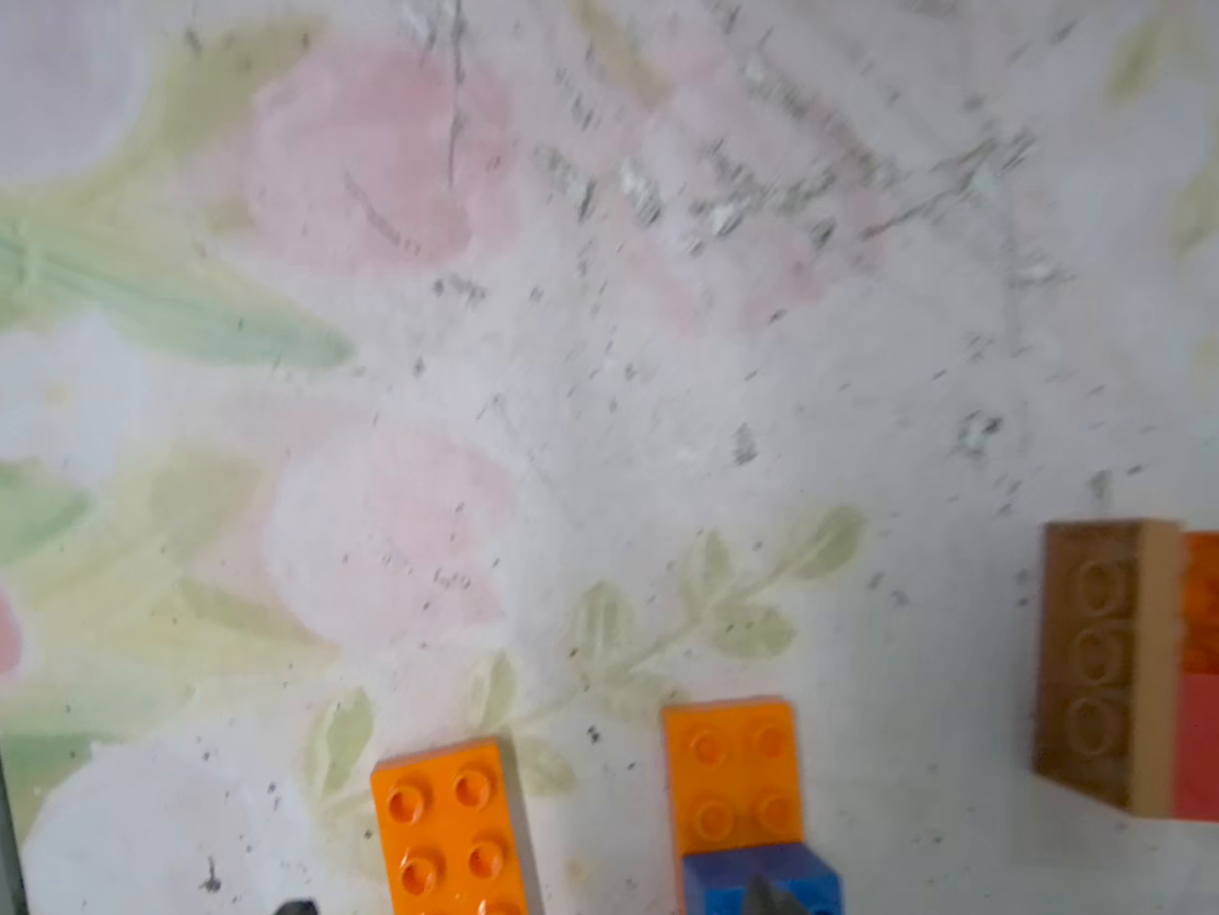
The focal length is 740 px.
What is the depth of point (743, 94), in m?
0.20
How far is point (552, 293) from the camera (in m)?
0.20
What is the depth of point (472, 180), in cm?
19.6
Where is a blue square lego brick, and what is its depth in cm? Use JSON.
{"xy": [715, 872], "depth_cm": 17.2}
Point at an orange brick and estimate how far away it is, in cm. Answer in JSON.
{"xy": [452, 858], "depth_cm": 18.0}
